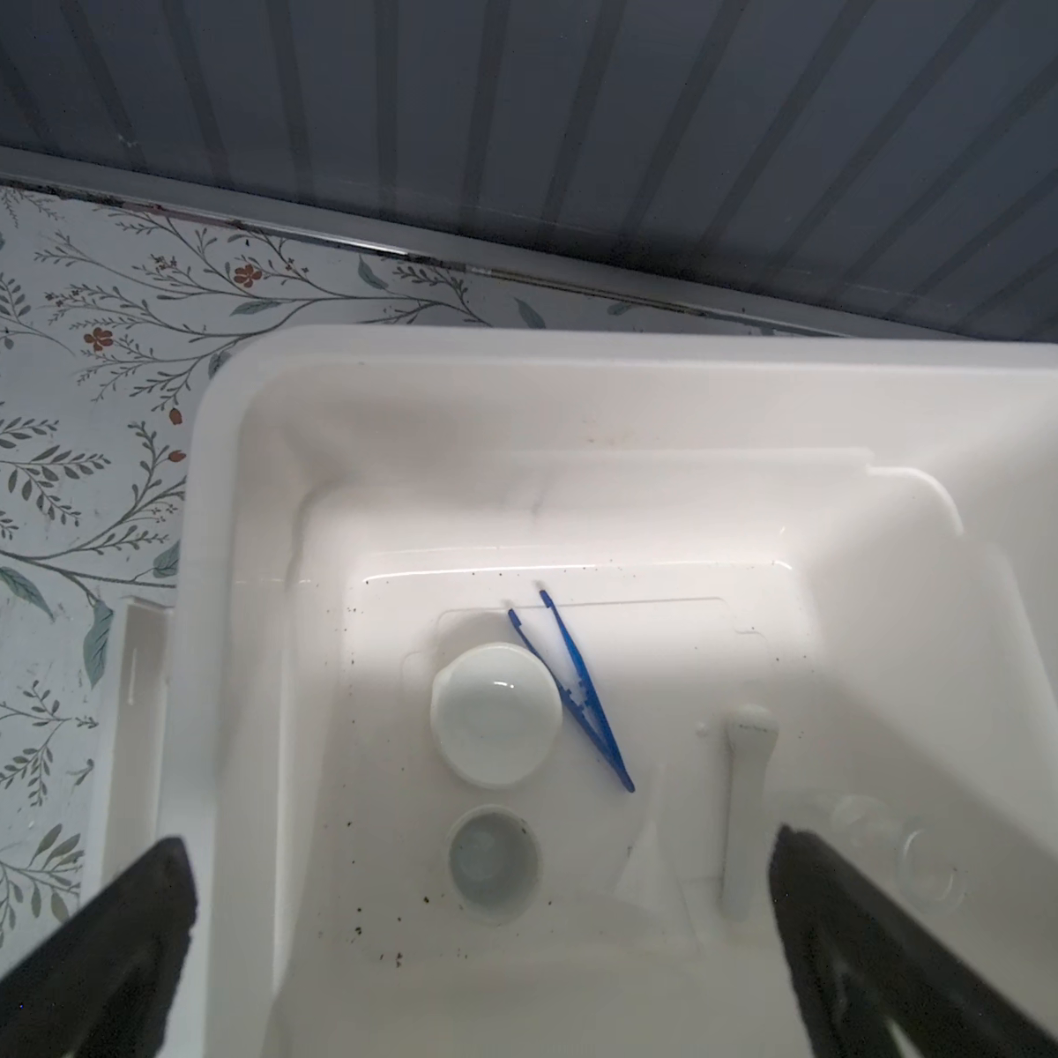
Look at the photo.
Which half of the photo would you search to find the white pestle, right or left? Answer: Right.
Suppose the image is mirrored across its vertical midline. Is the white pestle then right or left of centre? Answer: Left.
